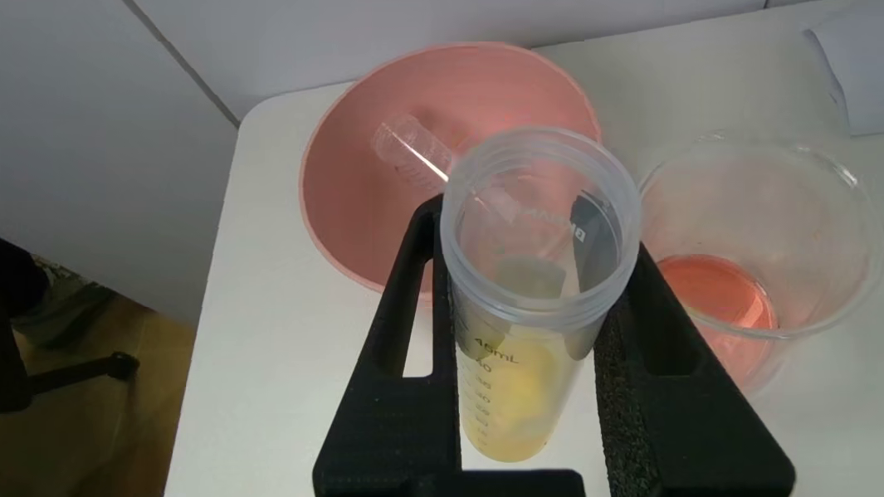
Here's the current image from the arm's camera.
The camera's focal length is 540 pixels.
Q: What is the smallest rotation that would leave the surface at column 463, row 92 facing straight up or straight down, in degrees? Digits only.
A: 67
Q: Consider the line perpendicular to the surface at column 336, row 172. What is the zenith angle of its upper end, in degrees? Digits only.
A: 73
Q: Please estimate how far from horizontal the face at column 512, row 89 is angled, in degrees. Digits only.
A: 71
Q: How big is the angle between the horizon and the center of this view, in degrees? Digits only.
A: 61
